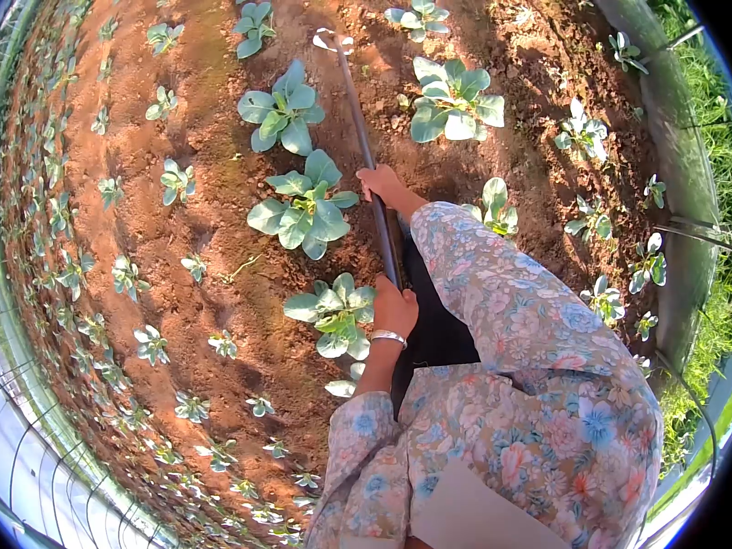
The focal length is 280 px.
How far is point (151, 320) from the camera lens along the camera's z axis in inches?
51.49

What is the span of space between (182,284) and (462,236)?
1503mm

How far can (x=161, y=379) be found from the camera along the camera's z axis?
152.9cm

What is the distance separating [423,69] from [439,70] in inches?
2.67

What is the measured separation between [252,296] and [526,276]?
1.253 meters

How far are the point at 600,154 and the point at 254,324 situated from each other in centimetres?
185.0

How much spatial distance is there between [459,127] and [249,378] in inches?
60.62

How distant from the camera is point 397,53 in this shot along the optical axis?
0.886 metres

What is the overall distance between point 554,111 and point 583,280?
2.649 feet

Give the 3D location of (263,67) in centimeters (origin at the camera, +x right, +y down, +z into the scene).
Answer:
(-44.0, -93.2, 94.3)

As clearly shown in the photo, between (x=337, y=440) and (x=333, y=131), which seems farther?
(x=333, y=131)

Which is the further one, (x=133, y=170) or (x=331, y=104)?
(x=133, y=170)

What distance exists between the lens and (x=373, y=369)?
1.323 ft

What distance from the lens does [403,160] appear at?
3.569 feet

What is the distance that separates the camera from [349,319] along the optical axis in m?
1.105

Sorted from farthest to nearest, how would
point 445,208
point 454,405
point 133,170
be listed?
point 133,170
point 445,208
point 454,405

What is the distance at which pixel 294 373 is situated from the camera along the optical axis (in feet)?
4.550

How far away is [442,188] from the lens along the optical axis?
3.572 feet

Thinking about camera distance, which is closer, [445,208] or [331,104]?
[445,208]

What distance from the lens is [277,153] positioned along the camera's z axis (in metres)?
1.071

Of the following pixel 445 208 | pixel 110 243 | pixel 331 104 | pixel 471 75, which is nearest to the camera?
pixel 445 208

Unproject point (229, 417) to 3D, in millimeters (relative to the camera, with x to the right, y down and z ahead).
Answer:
(-865, 953, 1500)

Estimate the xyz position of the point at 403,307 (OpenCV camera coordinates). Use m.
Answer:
(0.057, 0.050, 0.420)
